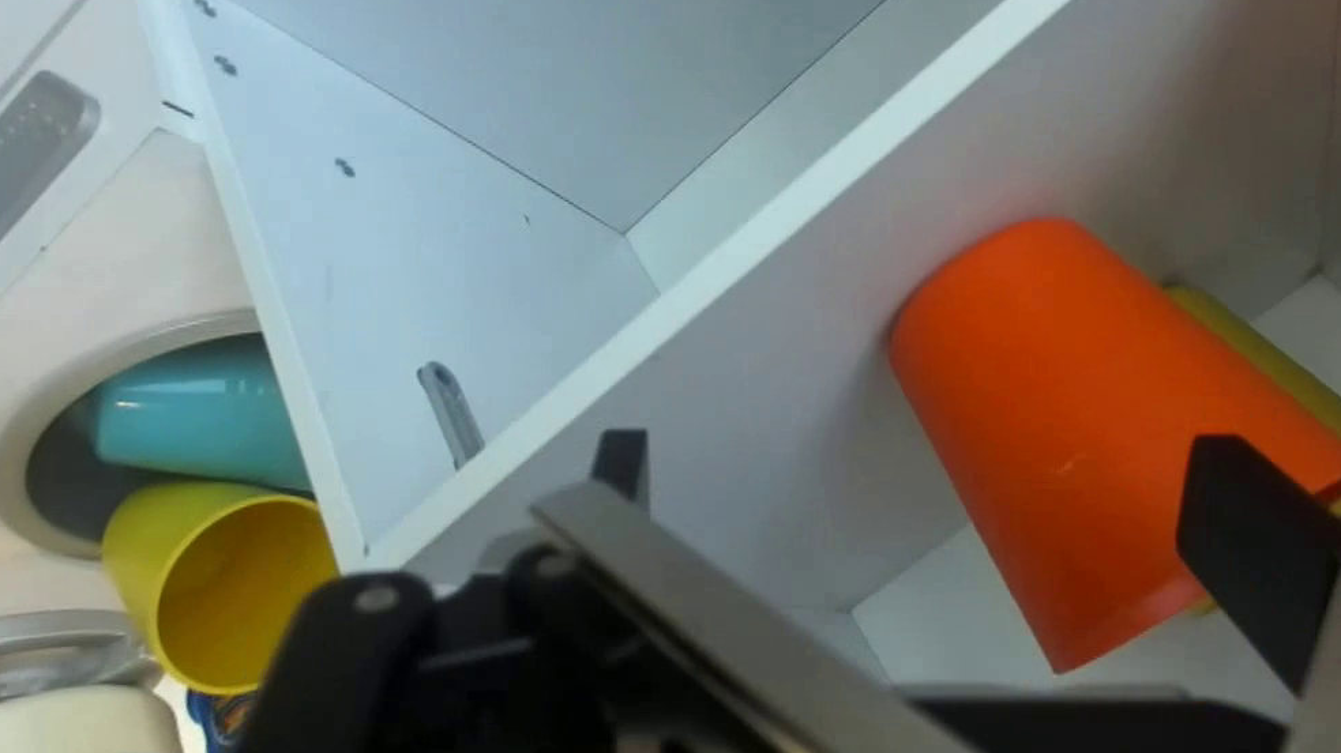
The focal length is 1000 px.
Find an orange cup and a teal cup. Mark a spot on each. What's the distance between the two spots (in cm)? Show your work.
Orange cup: at (1069, 379), depth ≈ 20.9 cm
Teal cup: at (190, 417), depth ≈ 38.8 cm
Difference across the image ≈ 28.2 cm
Depth difference = 38.8 − 20.9 = 17.9 cm
Straight-line distance = √(difference across the image² + depth difference²) = √(28.2² + 17.9²) = 33.4 cm
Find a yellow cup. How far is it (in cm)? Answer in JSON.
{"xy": [209, 587], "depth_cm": 40.6}
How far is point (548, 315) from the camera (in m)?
0.407
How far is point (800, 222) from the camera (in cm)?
19.5
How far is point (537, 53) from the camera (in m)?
0.454
